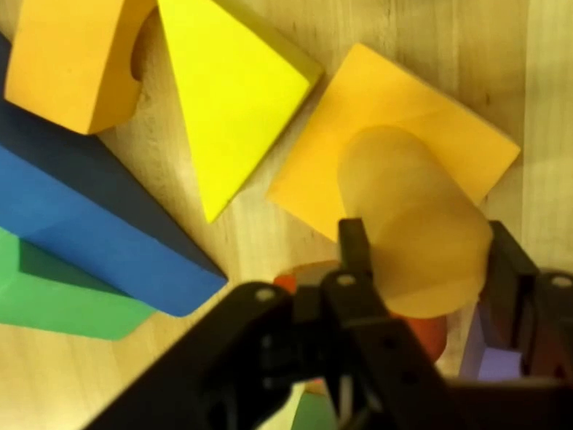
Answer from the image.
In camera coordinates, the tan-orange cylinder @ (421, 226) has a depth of 143 mm.
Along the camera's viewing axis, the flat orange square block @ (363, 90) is 204 mm out.
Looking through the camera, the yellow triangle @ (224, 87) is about 200 mm away.
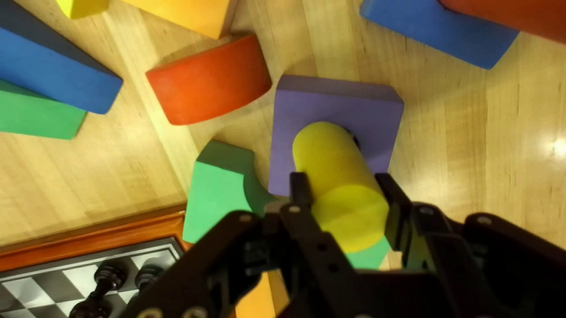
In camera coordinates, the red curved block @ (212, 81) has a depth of 193 mm.
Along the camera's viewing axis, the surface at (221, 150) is 242 mm out.
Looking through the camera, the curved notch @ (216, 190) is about 230 mm away.
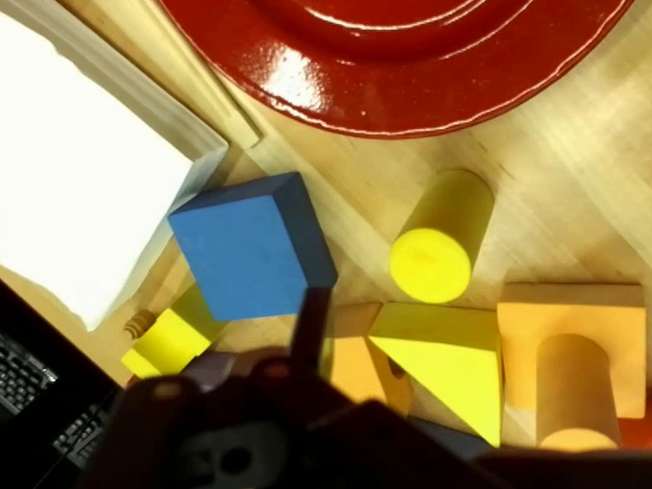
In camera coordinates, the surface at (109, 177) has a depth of 364 mm.
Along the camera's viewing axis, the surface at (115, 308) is 429 mm out.
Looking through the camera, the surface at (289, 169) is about 357 mm away.
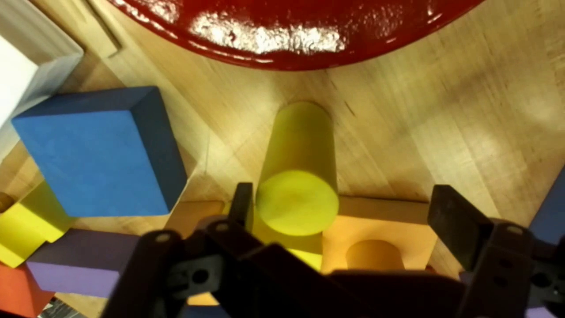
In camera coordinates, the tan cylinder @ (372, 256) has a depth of 214 mm.
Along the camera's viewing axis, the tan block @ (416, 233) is 215 mm out.
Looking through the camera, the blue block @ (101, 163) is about 192 mm away.
